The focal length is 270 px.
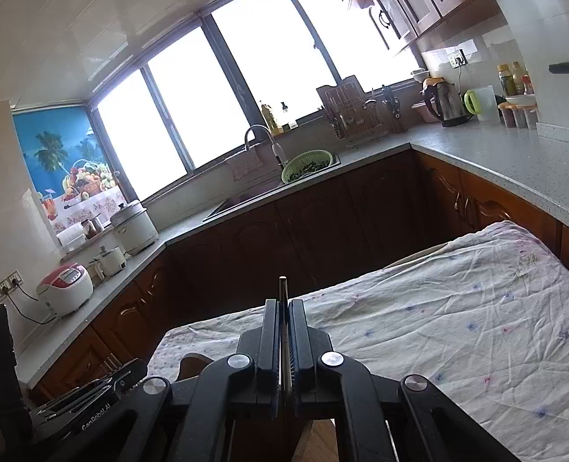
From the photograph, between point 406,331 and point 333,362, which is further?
point 406,331

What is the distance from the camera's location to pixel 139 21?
1.279 metres

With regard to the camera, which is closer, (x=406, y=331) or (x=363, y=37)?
(x=406, y=331)

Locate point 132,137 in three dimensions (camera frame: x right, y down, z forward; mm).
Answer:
(-1343, -843, 2059)

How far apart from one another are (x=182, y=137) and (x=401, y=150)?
168.7 centimetres

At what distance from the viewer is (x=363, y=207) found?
4.131ft

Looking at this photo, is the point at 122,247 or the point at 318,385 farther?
the point at 122,247

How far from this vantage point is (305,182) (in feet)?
4.136

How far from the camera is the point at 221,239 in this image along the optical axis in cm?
143.6

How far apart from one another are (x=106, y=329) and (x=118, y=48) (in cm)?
199.3

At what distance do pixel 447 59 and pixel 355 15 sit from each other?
28.16 inches

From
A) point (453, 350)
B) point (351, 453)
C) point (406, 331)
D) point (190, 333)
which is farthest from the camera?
point (190, 333)

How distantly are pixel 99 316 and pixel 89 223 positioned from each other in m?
0.972

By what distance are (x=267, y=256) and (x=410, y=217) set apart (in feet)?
2.488

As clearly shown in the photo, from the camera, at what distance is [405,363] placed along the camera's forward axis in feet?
0.905

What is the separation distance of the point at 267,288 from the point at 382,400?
1487 mm

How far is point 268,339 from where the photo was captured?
3.54 inches

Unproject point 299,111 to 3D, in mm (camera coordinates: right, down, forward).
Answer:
(106, -855, 1823)

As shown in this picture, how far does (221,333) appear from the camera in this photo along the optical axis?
0.503 metres

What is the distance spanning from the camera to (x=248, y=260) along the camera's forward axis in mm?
1463

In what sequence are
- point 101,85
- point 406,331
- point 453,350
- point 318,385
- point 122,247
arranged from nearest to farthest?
1. point 318,385
2. point 453,350
3. point 406,331
4. point 122,247
5. point 101,85

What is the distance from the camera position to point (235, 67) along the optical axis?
1753 mm

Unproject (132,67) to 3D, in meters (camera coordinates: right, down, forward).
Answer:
(-1.297, -1.412, 1.771)
